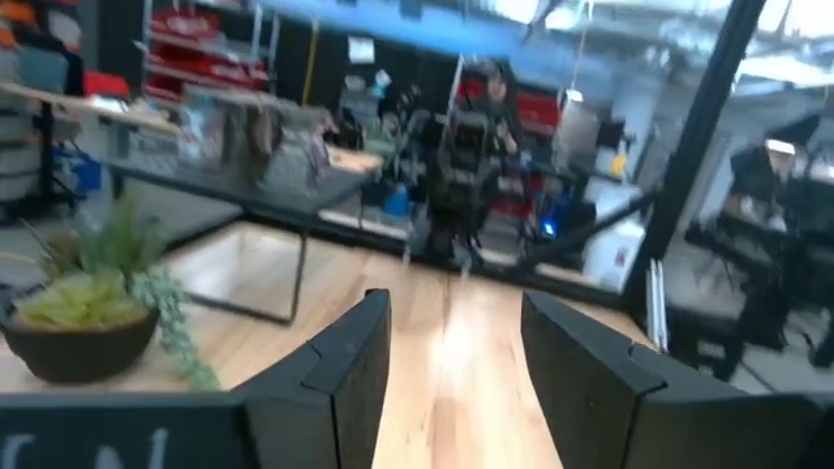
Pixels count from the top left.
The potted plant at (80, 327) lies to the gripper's left.
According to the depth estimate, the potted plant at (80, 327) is 29.5 cm from the camera.
